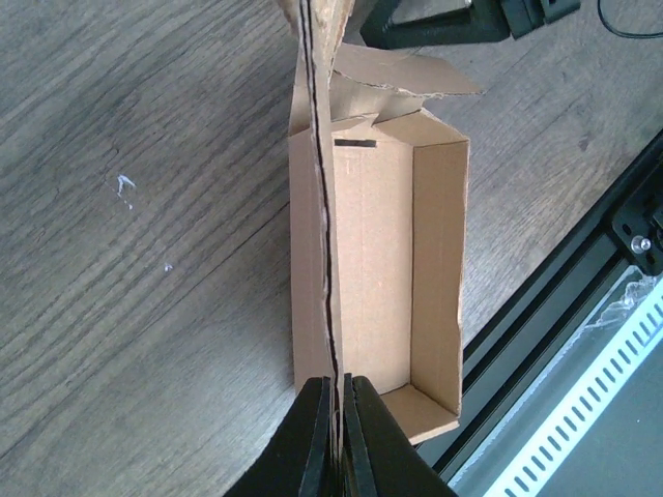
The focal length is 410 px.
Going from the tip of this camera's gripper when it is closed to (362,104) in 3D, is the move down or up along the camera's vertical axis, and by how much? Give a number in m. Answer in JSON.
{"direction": "up", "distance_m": 0.119}

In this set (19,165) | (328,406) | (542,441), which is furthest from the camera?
(542,441)

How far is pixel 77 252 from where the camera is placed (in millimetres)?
263

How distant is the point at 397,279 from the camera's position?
0.28 metres

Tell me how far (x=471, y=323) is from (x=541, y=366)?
73mm

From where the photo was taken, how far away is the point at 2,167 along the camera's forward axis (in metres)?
0.25

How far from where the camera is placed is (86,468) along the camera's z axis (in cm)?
26.3

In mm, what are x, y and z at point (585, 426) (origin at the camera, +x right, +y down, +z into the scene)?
(214, 149, 343)

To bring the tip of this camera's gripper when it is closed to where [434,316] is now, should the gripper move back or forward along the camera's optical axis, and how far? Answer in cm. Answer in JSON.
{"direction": "forward", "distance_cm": 17.4}

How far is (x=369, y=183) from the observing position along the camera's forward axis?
25.6cm

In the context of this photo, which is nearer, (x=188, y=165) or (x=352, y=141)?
(x=352, y=141)

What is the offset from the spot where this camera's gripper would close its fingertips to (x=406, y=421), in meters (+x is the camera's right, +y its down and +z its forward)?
(0.044, 0.073, 0.161)

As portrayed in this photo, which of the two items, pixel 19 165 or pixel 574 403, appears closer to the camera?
pixel 19 165

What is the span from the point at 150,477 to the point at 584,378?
1.142 feet

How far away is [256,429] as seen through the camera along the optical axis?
28.7 cm

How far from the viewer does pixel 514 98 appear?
0.33 m

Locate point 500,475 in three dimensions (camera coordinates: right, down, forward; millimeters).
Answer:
(134, 182, 326)

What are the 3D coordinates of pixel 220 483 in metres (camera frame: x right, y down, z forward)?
(-0.081, 0.162, 0.282)

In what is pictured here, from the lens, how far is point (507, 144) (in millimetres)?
331

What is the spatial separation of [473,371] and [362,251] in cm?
14.8

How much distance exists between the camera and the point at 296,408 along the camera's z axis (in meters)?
0.07

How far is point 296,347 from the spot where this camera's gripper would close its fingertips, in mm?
182

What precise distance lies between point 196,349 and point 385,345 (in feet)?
0.43

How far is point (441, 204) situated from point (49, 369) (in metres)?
0.27

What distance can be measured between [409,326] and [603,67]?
290 millimetres

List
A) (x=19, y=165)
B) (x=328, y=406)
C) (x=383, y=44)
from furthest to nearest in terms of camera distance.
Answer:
(x=19, y=165), (x=383, y=44), (x=328, y=406)

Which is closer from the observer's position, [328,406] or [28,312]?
[328,406]
